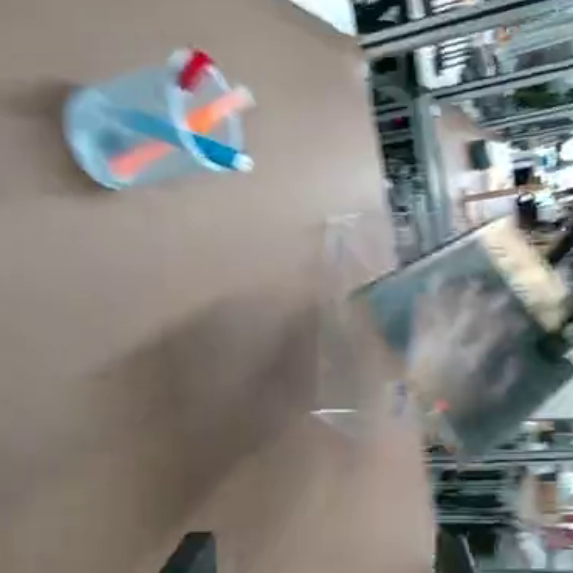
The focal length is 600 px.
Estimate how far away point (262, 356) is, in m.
0.71
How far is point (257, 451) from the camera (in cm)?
68.2
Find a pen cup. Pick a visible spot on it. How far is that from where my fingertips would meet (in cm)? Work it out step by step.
Where the fingertips would meet: at (328, 558), depth ≈ 15.6 cm
Pen cup: at (129, 133), depth ≈ 46.4 cm
Forward = object depth − fingertip depth = 46.4 − 15.6 = 30.8 cm
Right of the fingertips ≈ -17.1 cm
Down from the fingertips ≈ -22.9 cm
Total distance = √(forward² + right² + down²) = √(30.8² + (-17.1)² + (-22.9)²) = 42.0 cm
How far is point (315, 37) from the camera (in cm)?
92.7
